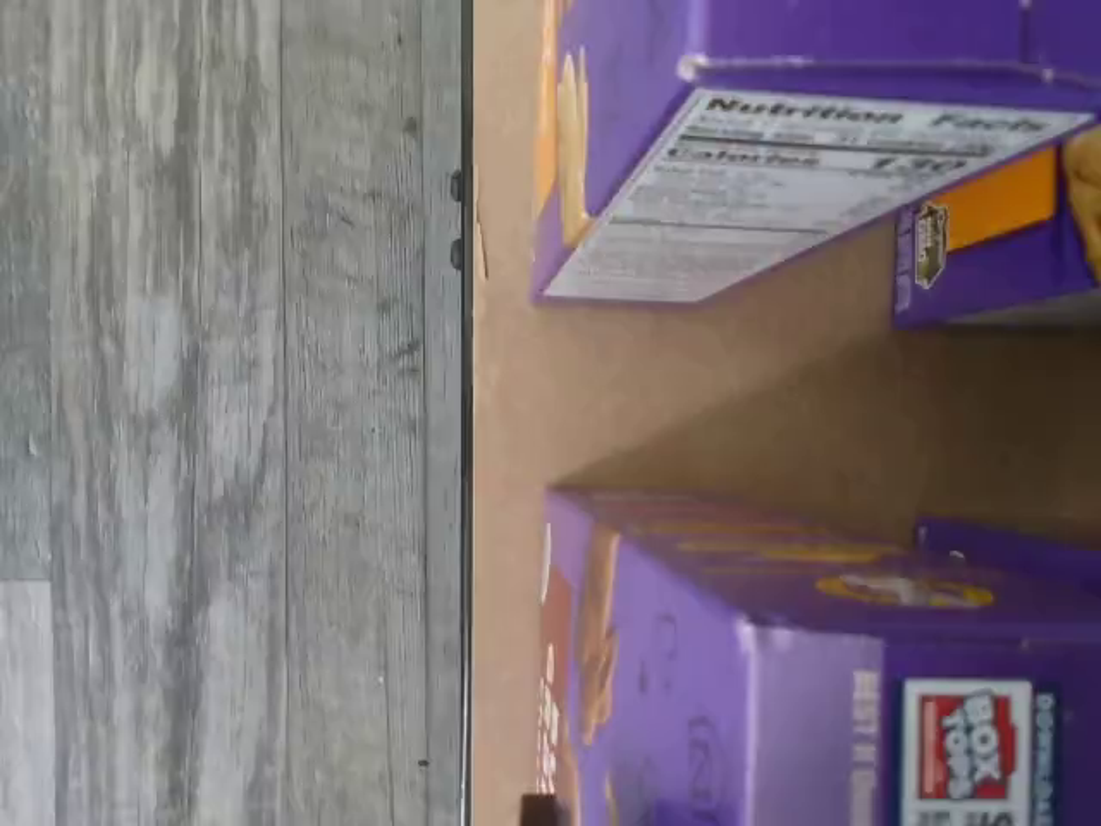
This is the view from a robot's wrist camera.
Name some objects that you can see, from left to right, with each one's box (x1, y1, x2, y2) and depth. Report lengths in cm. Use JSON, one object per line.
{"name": "purple snack box", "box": [533, 0, 1101, 303], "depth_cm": 12.2}
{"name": "purple snack box", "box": [535, 492, 1101, 826], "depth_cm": 11.1}

